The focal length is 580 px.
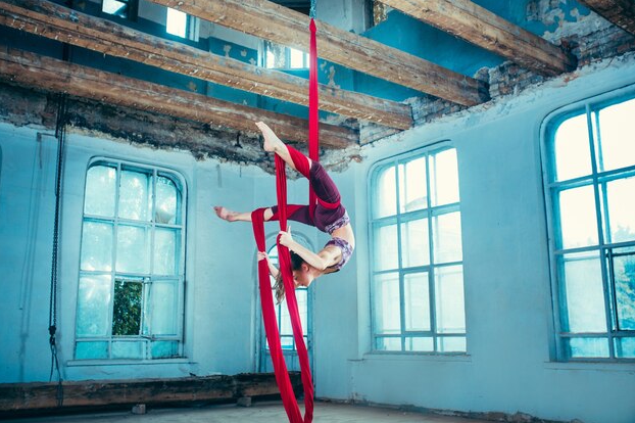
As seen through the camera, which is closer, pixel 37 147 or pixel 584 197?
pixel 584 197

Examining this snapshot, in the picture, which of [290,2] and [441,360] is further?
[290,2]

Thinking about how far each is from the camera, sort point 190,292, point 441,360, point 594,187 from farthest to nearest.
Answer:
point 190,292 > point 441,360 > point 594,187

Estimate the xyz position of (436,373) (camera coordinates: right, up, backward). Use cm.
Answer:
(123, -167, -599)

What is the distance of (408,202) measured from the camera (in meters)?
6.70

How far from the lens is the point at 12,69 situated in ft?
17.2

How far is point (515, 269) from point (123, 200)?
174 inches

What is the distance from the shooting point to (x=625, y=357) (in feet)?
15.4

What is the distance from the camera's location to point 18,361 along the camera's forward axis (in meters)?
5.77

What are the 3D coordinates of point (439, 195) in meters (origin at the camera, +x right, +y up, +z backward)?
(1.34, 0.17, -6.38)

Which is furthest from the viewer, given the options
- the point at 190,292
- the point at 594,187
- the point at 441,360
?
the point at 190,292

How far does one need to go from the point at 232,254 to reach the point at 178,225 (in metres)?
0.80

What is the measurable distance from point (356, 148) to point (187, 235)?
2390 mm

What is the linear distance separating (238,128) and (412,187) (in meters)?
2.17

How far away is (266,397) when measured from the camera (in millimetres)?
7075

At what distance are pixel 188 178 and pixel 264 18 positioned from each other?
3337 mm

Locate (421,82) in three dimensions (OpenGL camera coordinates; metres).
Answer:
(0.99, 1.23, -5.53)

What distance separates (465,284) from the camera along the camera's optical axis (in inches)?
231

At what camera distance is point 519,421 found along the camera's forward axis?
5.19 m

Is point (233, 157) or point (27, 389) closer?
point (27, 389)

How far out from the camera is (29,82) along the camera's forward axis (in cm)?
559

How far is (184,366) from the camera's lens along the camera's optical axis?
689cm

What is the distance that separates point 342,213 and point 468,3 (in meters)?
1.94
